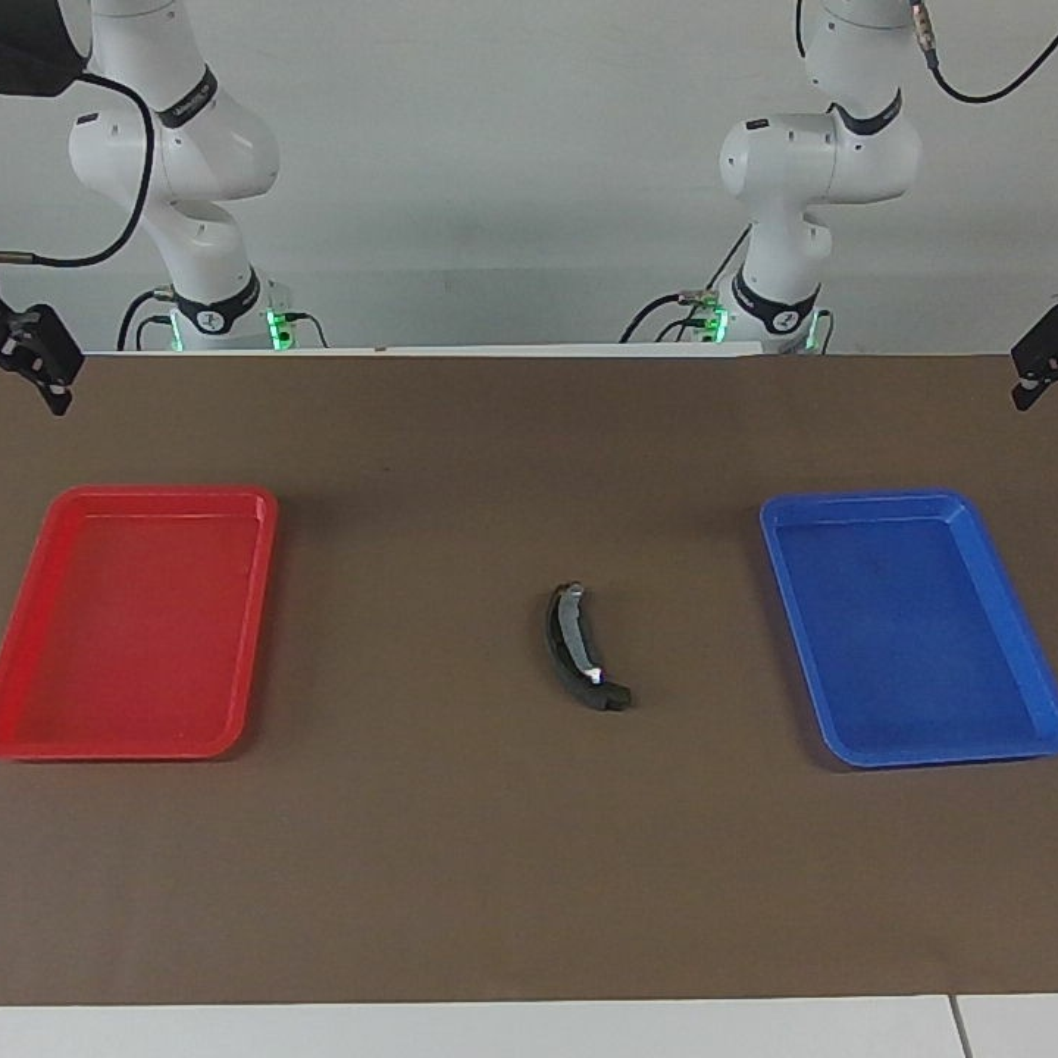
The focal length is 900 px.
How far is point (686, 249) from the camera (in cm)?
186.5
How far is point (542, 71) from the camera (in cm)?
155.6
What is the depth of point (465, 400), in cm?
120.1
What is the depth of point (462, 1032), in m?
0.77
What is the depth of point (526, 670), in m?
0.97
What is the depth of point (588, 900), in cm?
83.8
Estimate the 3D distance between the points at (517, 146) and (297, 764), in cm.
124.0
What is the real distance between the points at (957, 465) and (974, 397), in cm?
12.2
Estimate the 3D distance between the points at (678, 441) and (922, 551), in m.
0.32
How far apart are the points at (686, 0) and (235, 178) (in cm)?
84.9
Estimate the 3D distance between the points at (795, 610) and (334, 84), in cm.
119.3
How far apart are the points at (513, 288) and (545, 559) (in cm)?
104.3
